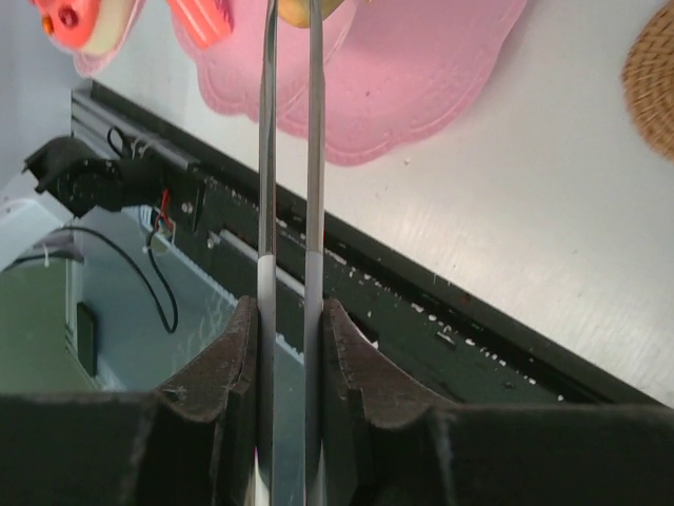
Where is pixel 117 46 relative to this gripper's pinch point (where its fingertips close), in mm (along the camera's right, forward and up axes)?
(-86, 48, 110)

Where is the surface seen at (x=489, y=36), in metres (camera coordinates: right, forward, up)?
(0.095, 0.294, 0.137)

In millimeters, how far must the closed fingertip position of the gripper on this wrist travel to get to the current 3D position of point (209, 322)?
452

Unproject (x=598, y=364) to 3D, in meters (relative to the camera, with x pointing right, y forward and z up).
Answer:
(0.163, 0.296, -0.069)

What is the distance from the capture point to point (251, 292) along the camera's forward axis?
1.647 feet

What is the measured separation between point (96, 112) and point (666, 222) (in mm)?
738

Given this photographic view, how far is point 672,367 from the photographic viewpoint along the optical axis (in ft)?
0.893

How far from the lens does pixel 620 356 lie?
28.8 centimetres

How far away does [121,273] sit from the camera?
725 millimetres

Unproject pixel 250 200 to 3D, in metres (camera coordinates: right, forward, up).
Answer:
(-0.095, 0.487, 0.056)

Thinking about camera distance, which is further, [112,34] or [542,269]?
[542,269]

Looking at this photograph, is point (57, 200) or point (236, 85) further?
point (57, 200)

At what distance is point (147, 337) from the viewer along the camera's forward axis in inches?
27.40

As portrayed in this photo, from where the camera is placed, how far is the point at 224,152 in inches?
19.78

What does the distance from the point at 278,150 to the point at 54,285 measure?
2.475 feet

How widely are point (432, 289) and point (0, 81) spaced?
73.0cm

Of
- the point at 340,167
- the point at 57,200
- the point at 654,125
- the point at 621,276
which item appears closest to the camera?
the point at 654,125

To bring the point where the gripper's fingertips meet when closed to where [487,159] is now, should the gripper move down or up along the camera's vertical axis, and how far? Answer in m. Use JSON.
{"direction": "up", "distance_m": 0.081}

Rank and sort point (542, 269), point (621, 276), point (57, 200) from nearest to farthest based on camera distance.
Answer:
point (621, 276) < point (542, 269) < point (57, 200)

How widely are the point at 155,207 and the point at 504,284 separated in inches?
17.83

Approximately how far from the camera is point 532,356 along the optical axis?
32.5 cm

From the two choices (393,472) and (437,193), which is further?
(437,193)

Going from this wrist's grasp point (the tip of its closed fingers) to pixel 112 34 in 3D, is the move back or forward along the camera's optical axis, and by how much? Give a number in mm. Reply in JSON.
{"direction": "forward", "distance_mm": 40}

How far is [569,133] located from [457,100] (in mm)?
71

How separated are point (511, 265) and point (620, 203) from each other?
0.243 feet

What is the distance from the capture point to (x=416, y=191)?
0.357 metres

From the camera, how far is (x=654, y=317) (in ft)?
0.897
